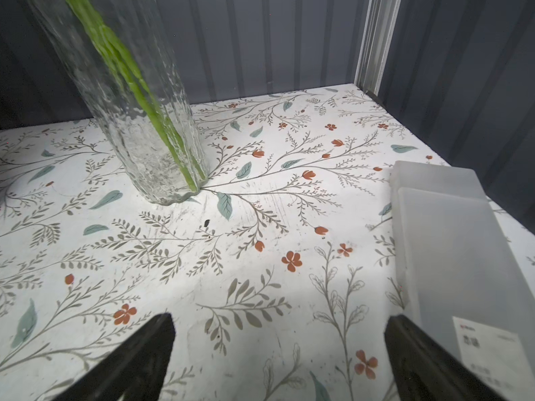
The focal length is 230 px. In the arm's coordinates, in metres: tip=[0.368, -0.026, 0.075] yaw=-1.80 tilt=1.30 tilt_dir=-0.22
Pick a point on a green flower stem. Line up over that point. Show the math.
Green flower stem: at (111, 48)
Spot straight below the gripper: (284, 368)
Gap right in the image ≈ -0.111 m
Gap up in the image ≈ 0.132 m
Image right, in the arm's axes = (cos(yaw), sin(yaw)) = (cos(-1.80), sin(-1.80)) = (-0.227, -0.974)
Image up, in the arm's axes = (-sin(yaw), cos(yaw)) = (0.974, -0.227)
Move = gap right * image right + gap up * image up = -0.111 * (-0.227, -0.974) + 0.132 * (0.974, -0.227) = (0.154, 0.078) m
Goal = tip + move = (0.368, -0.026) + (0.154, 0.078) = (0.522, 0.052) m
Distance to move = sqrt(0.154^2 + 0.078^2) = 0.173 m
Lined up already (within 0.02 m)? 0.173 >= 0.02, so no
